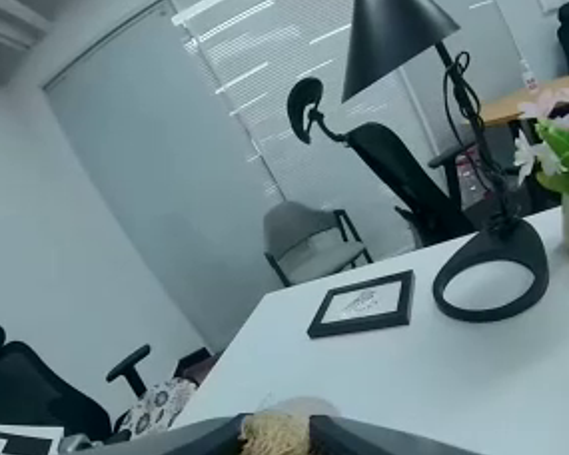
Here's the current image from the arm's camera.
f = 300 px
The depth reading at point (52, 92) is 1.78 m.
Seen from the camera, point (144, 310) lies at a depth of 1.91 m.
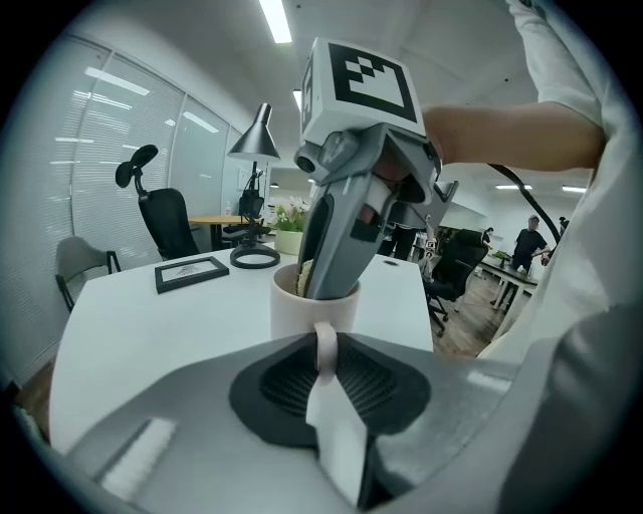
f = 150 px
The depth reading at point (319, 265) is 0.10 m.
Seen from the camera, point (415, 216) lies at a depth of 0.12 m.
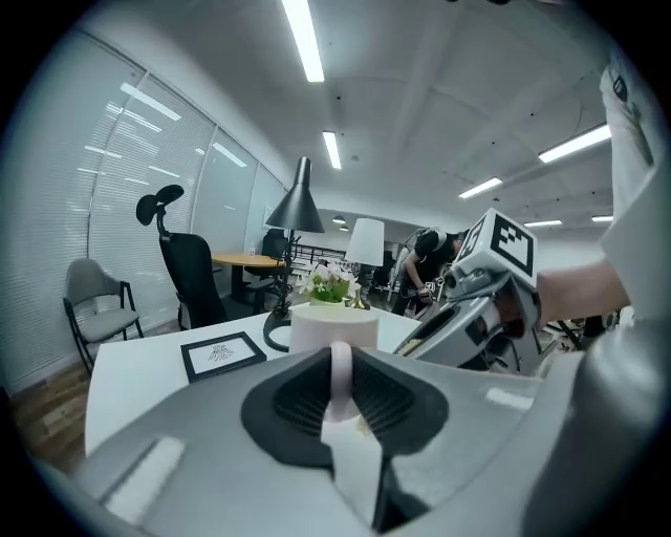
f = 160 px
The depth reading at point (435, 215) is 3.48 m.
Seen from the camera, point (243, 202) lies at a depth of 2.22 m.
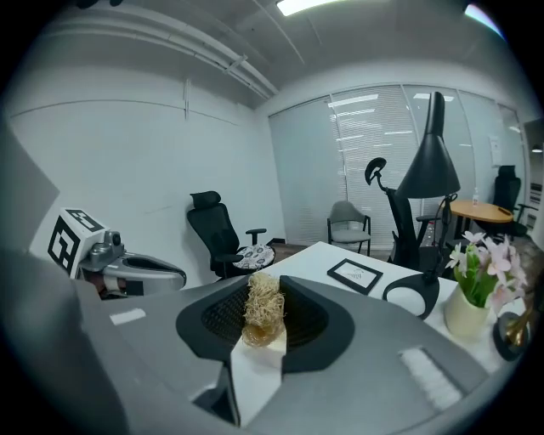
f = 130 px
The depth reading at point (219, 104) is 1.42 m.
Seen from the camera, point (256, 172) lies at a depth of 2.00 m.
